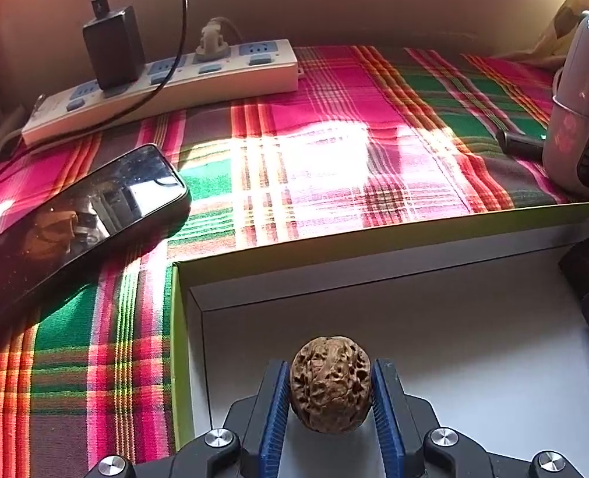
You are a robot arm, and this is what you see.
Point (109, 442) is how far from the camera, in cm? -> 11.2 centimetres
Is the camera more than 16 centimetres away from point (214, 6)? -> Yep
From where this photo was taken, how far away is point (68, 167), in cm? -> 23.5 centimetres
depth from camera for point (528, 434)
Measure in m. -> 0.102 metres
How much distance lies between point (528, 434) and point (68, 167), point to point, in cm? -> 32.5 centimetres
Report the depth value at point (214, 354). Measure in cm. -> 13.3 centimetres
